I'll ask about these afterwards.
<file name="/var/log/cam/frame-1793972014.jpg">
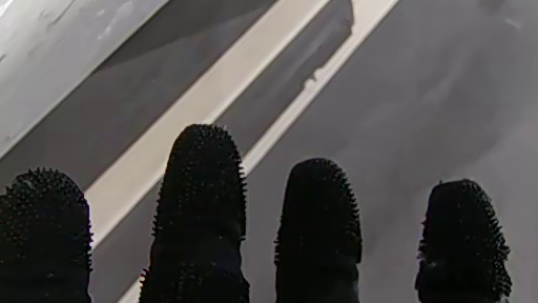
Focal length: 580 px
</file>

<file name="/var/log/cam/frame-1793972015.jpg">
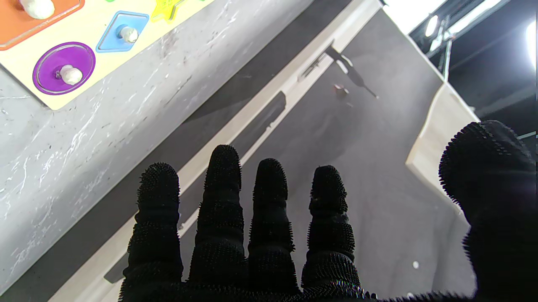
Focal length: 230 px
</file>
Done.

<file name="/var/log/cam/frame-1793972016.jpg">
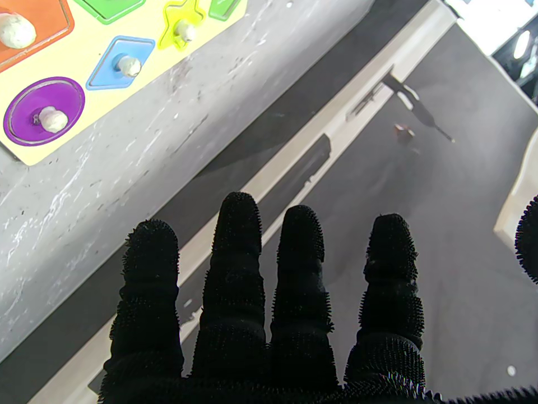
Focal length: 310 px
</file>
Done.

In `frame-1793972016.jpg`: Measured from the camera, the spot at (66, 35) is 17.0cm away.
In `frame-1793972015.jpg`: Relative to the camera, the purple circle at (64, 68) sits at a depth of 17.5cm.
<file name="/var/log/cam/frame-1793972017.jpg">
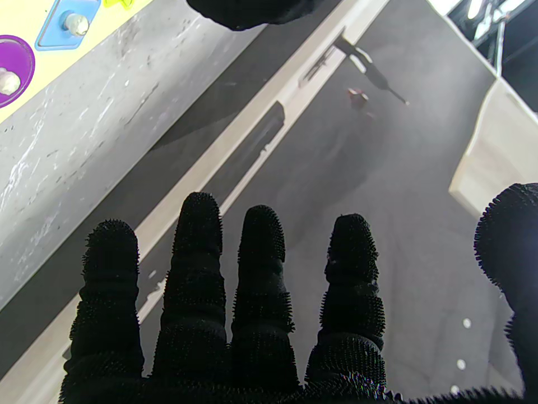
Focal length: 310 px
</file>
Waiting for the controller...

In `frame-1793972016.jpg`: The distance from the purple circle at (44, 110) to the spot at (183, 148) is 24.0cm.
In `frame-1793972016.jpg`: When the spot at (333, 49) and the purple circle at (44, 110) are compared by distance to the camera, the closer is the purple circle at (44, 110).
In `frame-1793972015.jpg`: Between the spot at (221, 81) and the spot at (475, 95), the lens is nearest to the spot at (221, 81).
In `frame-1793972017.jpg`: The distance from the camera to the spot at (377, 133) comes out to 76.4cm.
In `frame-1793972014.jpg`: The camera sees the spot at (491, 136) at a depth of 68.9cm.
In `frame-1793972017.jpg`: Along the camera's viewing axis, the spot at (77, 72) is 24.2cm out.
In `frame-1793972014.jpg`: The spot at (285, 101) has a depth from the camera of 61.0cm.
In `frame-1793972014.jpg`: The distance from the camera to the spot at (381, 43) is 66.7cm.
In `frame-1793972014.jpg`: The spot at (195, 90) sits 58.0cm from the camera.
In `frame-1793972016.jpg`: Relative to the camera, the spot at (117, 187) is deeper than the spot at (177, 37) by 10.2cm.
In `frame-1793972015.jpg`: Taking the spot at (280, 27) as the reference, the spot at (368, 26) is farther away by 21.7cm.
